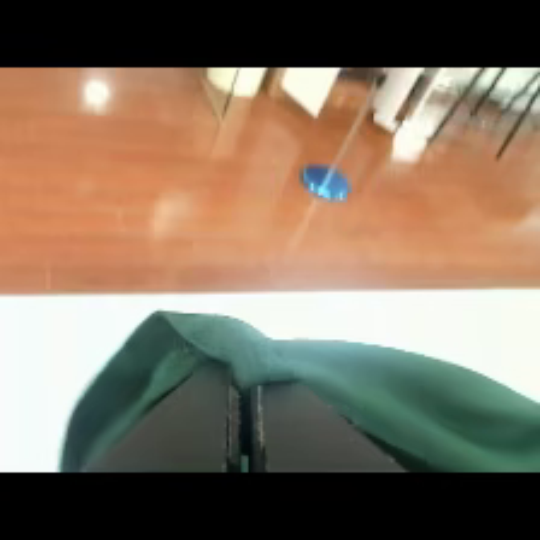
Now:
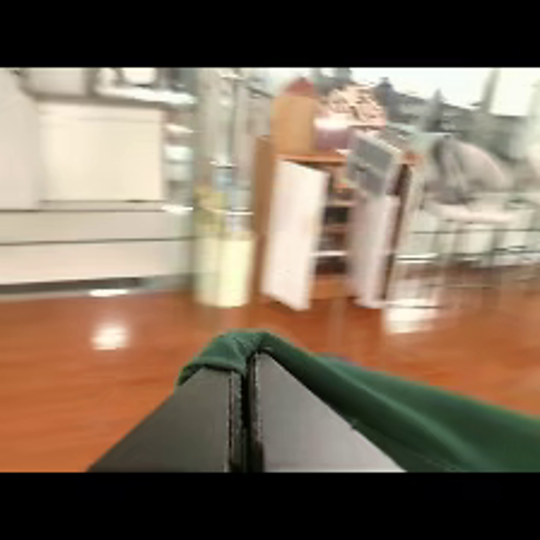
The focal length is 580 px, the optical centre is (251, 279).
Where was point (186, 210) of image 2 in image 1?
out of view
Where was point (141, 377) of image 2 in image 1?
[140, 150]
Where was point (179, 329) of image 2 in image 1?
[185, 105]
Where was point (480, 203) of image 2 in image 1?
out of view
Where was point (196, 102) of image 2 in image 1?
out of view
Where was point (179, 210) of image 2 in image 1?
out of view
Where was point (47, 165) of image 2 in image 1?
out of view
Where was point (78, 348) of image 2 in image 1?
[75, 104]
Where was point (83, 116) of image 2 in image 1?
out of view
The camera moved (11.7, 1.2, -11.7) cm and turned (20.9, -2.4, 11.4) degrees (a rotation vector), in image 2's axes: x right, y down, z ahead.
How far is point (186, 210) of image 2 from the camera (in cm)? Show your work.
Match in image 1: out of view, so can't triangulate
Depth ≈ 335.3 cm
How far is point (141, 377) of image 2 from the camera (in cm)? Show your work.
Match in image 1: (140, 150)
Lens distortion: small
Corrected for the turn = (140, 150) rotated by (-20.9, 2.4, -11.4) degrees = (164, 385)
Parallax in x = 164 - 141 = 23 px
Pixels from centre = 164 - 251 = -87 px
Depth = (focal length · move right - pixels from centre · move ahead) / parallax = (580 · 11.7 - (-87) · (-11.7)) / 23 = (6786 - 1017.9) / 23 = 5768.1 / 23 = 250.8 cm
